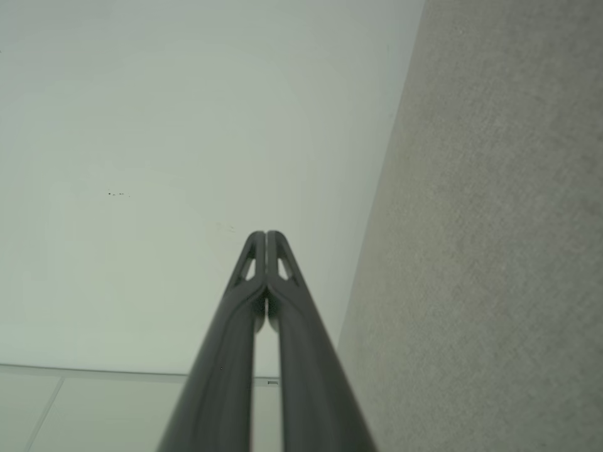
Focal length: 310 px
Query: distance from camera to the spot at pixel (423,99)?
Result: 28.8 cm.
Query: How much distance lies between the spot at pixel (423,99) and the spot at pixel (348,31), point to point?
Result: 26.7 cm.
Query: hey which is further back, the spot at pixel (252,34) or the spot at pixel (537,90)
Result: The spot at pixel (252,34).
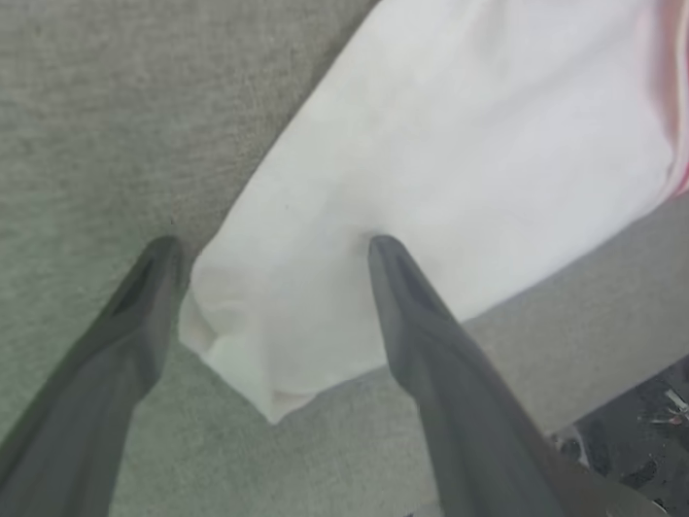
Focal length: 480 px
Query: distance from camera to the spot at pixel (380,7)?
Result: 10.2 cm.
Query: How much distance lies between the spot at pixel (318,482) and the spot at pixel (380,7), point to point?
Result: 12.1 cm.
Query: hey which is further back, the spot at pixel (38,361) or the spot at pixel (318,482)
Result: The spot at pixel (318,482).
